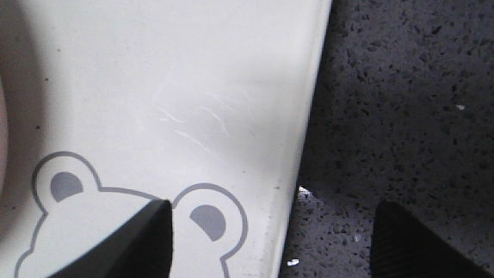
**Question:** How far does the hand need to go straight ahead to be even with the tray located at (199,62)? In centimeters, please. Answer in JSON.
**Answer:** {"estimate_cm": 7.1}

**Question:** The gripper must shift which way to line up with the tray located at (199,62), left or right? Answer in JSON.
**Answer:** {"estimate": "left"}

